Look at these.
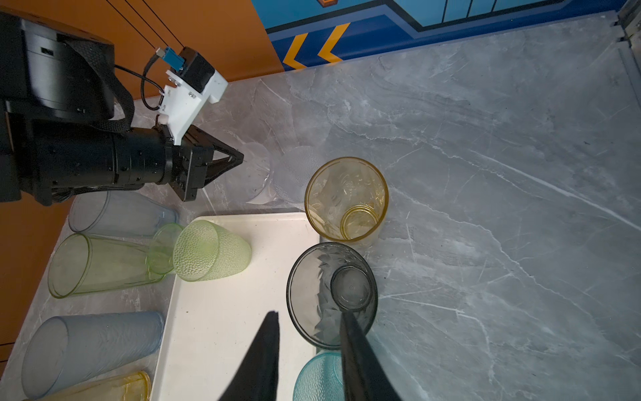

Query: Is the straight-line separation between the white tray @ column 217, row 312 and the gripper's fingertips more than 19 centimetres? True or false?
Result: true
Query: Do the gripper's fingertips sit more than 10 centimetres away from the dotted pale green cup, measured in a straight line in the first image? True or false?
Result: true
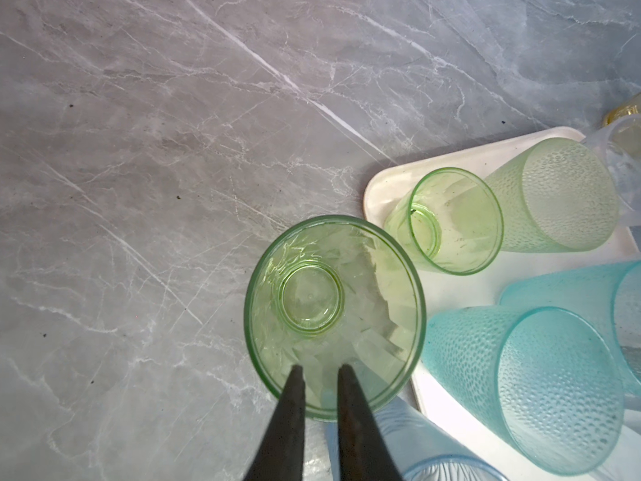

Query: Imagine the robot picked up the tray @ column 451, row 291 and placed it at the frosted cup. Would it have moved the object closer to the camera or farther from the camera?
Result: closer
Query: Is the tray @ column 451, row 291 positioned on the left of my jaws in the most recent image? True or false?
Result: false
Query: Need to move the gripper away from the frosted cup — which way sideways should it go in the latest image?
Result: left
